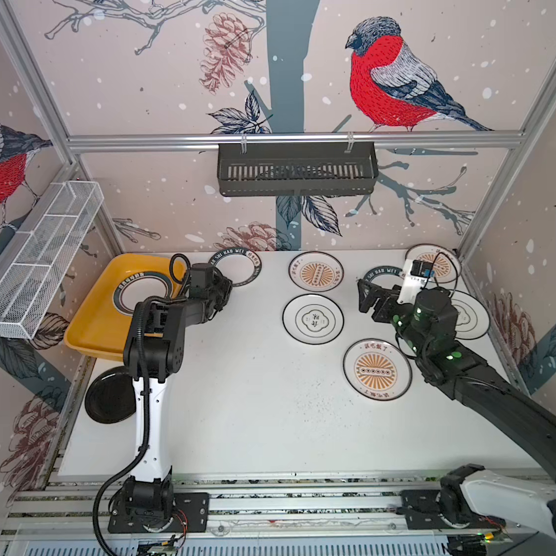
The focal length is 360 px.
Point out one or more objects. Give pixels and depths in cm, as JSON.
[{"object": "orange sunburst plate front", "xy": [377, 369], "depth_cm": 95.1}, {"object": "white wire basket", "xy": [23, 289], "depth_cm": 73.5}, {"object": "aluminium frame post", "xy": [87, 173], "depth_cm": 101.2}, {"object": "black hanging basket", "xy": [272, 172], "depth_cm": 107.4}]
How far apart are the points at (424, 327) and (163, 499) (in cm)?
56.4
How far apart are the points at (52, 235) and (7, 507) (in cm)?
59.2
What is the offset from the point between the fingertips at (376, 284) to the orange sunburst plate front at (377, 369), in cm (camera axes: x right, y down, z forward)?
4.4, 22.3, 14.4
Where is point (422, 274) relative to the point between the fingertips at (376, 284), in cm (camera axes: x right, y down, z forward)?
5.1, -1.9, -12.6
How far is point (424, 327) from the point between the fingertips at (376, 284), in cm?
20.9
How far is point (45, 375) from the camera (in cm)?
87.7
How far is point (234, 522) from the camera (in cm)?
73.8
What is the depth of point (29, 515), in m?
0.757
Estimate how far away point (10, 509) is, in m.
0.756
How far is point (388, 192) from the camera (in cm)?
109.0
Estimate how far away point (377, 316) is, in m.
0.721
